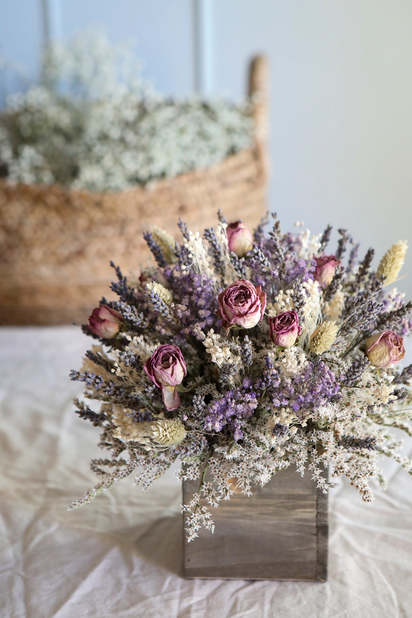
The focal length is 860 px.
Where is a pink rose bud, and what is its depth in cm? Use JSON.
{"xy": [167, 372], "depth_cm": 67.0}
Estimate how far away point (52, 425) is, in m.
1.070
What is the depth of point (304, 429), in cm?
72.8
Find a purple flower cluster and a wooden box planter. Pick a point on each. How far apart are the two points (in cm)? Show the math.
Purple flower cluster: at (305, 388), depth ~ 68.7 cm
Wooden box planter: at (263, 533), depth ~ 76.7 cm
Offset in the image plane ~ 14.0 cm
Depth offset = 76.7 - 68.7 = 8.0 cm
Distance = sqrt(offset in the image plane**2 + depth offset**2) = sqrt(14.0**2 + 8.0**2) = 16.1 cm
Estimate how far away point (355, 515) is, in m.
0.867
